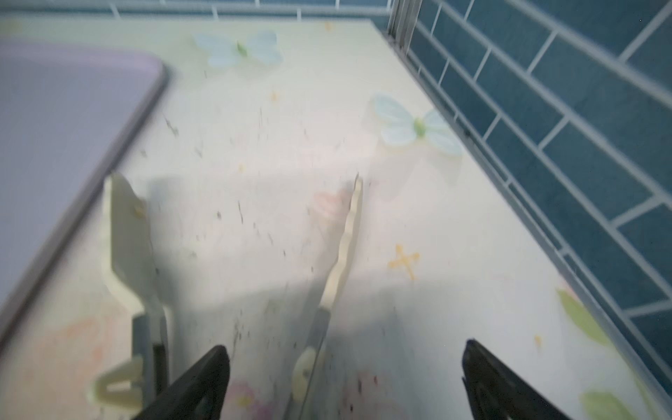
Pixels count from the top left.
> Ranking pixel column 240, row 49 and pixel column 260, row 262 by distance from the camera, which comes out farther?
Pixel column 240, row 49 lies farther out.
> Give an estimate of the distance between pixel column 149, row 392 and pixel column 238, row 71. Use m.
0.291 metres
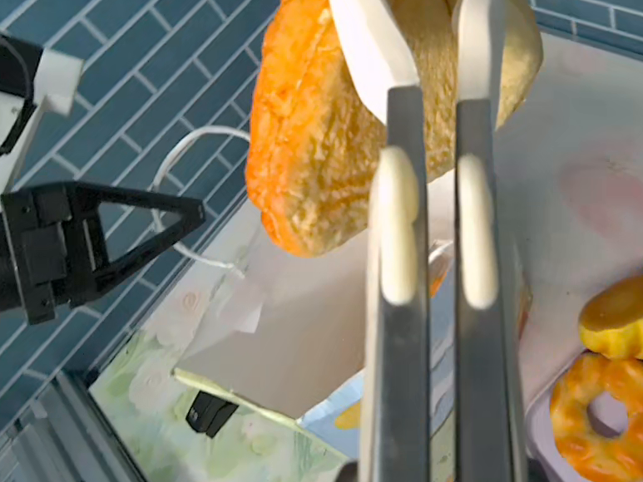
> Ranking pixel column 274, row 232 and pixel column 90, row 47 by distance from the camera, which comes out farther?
Pixel column 90, row 47 lies farther out.
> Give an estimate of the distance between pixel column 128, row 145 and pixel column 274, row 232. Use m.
0.627 metres
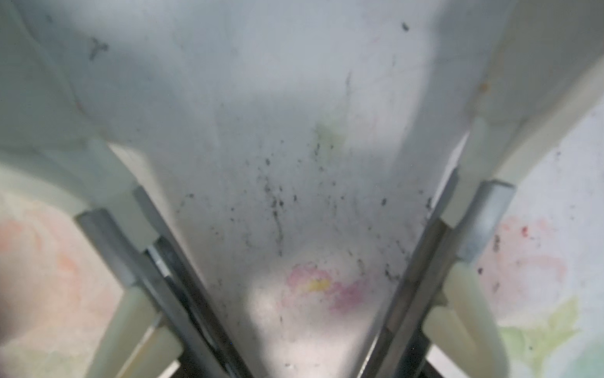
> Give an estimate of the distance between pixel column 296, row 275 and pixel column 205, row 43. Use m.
0.068 metres
